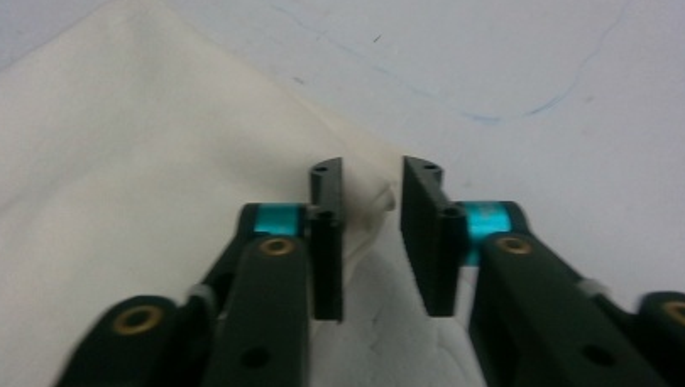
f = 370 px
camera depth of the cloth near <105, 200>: 10.3 centimeters
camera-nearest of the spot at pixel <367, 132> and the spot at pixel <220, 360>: the spot at pixel <220, 360>
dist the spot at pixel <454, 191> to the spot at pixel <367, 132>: 3.8 centimeters
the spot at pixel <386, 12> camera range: 16.5 centimeters
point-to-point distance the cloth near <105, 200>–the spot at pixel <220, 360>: 7.9 centimeters
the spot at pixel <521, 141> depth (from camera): 13.4 centimeters
